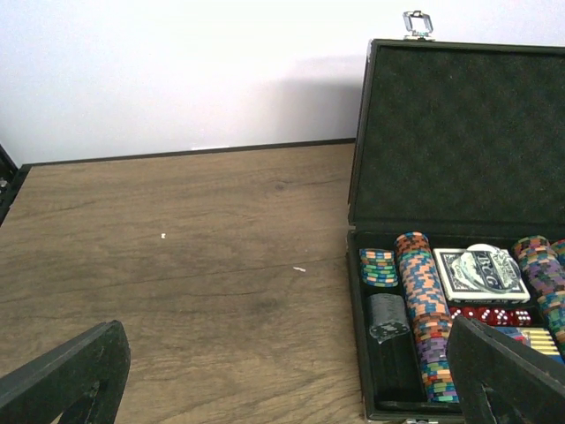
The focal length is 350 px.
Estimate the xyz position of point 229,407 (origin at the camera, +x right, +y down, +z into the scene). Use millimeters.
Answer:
(-53, 179, 319)

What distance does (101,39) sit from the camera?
0.45 m

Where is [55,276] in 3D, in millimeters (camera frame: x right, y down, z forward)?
(-273, 73, 405)

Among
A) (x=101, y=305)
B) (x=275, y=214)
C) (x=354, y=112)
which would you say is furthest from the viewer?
(x=354, y=112)

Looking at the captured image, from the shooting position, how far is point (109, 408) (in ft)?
0.28

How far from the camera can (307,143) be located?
1.977 ft

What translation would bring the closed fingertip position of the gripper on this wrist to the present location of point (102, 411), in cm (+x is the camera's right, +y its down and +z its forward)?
(-4.5, 1.3, -1.3)

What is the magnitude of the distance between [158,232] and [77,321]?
136 millimetres

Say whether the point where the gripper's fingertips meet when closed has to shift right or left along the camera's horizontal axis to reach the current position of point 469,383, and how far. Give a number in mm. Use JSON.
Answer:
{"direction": "right", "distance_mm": 45}

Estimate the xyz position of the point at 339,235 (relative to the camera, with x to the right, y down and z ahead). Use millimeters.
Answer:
(70, 27, 457)

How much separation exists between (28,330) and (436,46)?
507 millimetres

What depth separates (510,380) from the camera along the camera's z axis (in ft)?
0.23

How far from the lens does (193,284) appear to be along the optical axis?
40.3 cm

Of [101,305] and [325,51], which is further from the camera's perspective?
[325,51]

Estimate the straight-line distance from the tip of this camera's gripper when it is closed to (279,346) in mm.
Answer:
282

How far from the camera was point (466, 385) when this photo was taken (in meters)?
0.09

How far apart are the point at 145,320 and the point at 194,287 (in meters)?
0.06

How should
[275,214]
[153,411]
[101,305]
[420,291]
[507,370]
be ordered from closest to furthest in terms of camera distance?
[507,370], [153,411], [420,291], [101,305], [275,214]

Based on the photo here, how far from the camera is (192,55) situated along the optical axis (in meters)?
0.48

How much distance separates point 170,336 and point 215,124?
1.114ft

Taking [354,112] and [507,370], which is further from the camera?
[354,112]

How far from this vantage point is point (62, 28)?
1.425 feet

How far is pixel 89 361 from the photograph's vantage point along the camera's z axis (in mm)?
77

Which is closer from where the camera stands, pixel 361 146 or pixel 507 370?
pixel 507 370

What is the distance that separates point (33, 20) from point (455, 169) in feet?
1.77

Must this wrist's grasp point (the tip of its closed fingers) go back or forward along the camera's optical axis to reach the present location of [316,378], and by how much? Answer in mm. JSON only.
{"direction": "forward", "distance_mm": 243}

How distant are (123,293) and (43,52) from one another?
0.34 metres
